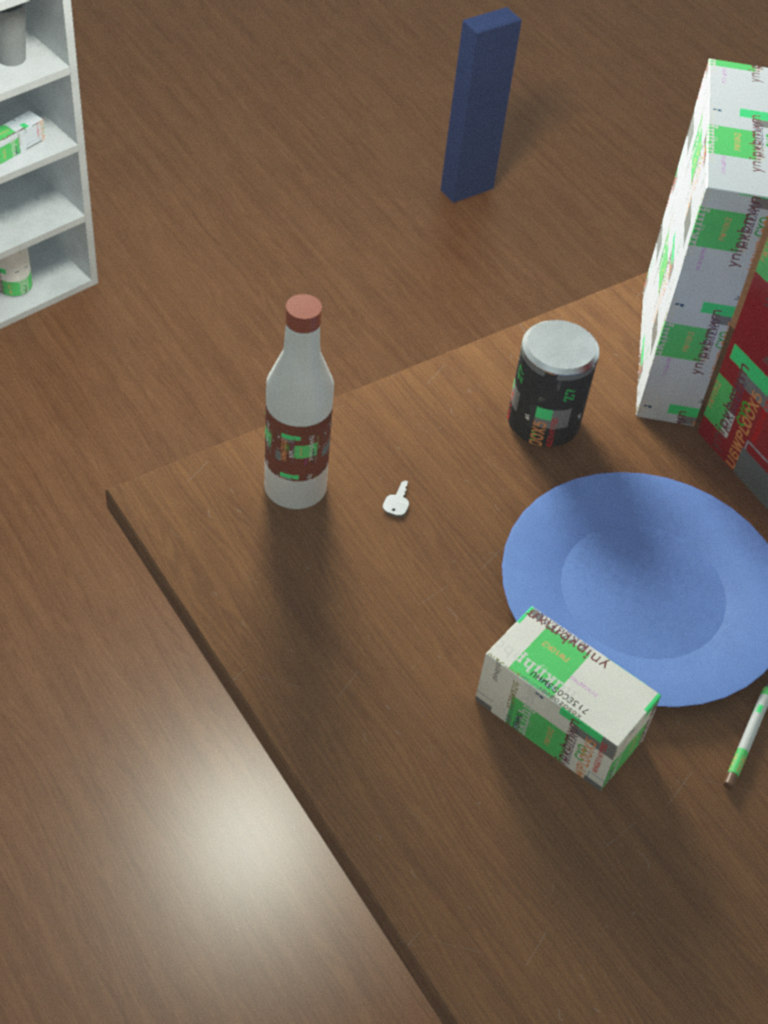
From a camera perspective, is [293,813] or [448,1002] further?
[293,813]

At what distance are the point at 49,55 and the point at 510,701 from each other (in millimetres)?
1741

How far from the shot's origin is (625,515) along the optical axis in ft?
4.605

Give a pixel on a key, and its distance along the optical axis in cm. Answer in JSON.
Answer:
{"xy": [397, 502], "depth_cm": 139.6}

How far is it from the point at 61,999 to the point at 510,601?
1052 mm

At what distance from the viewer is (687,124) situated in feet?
11.111

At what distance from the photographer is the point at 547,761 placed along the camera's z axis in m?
1.234

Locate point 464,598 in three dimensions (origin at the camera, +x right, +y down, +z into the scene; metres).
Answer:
(0.073, 0.079, 1.335)

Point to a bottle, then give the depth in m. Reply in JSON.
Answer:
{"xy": [298, 411], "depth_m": 1.282}

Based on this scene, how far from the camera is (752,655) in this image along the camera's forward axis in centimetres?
130.3

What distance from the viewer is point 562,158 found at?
326.9cm

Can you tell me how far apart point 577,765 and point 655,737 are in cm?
8.3

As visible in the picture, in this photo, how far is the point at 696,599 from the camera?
135.0cm

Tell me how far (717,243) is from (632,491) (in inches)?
9.84

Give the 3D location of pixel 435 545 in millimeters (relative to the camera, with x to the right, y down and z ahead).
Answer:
(48, 31, 1371)

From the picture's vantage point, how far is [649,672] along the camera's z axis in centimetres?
128.8

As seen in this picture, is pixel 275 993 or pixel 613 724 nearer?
pixel 613 724

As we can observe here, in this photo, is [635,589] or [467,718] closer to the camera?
[467,718]

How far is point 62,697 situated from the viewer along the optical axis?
7.530 ft
